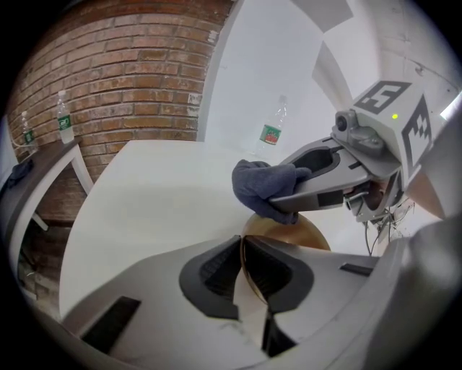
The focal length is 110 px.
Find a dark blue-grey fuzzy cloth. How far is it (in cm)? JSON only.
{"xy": [257, 181], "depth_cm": 9.9}
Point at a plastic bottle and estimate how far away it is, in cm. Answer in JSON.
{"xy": [267, 142], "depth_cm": 34.5}
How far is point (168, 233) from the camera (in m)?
0.116
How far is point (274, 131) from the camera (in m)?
0.325
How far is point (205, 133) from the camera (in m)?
0.358
